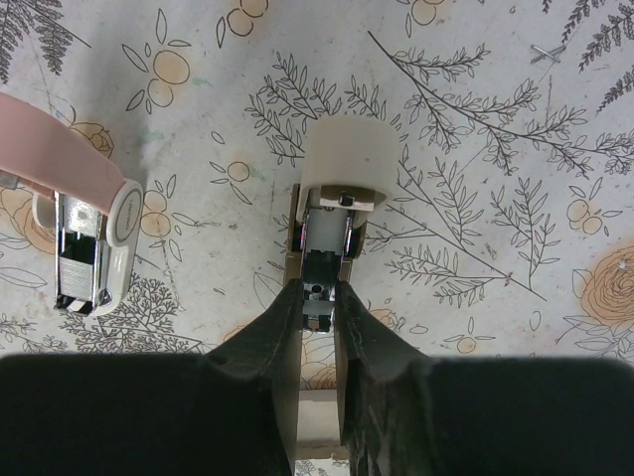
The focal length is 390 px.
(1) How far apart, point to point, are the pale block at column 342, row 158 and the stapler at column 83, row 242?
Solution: The distance is about 11.0 cm.
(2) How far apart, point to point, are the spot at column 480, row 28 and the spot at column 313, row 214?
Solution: The distance is about 8.8 cm.
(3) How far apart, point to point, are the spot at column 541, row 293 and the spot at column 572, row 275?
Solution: The distance is about 1.6 cm.
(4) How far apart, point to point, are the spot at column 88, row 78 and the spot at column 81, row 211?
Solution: The distance is about 4.8 cm.
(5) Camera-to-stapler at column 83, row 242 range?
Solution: Around 14.1 cm.
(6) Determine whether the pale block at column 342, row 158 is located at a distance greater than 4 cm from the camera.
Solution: yes
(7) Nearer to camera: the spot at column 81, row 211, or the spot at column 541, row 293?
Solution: The spot at column 81, row 211 is nearer.
